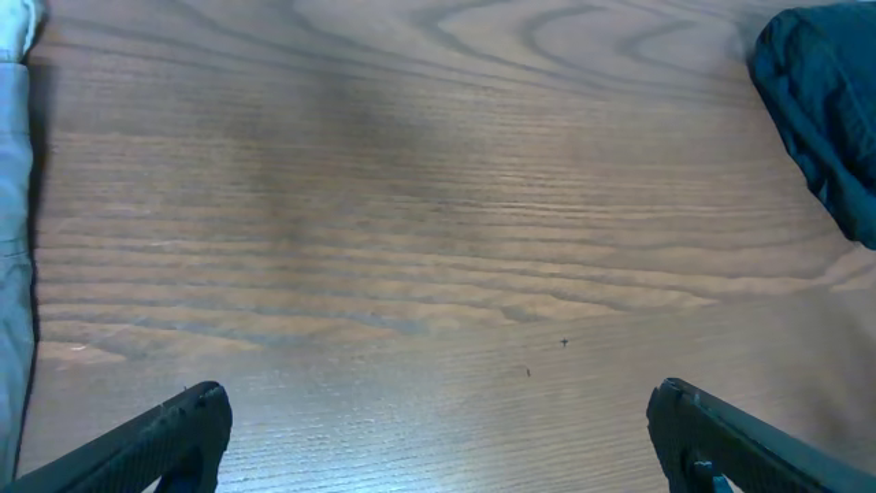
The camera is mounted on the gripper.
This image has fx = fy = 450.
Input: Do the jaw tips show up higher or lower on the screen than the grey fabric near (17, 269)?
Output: lower
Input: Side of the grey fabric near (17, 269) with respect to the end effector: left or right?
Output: left
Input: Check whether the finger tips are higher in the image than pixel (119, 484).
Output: yes
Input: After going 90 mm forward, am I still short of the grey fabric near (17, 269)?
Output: yes
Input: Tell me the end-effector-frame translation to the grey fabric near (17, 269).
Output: left 230 mm / down 43 mm / forward 137 mm
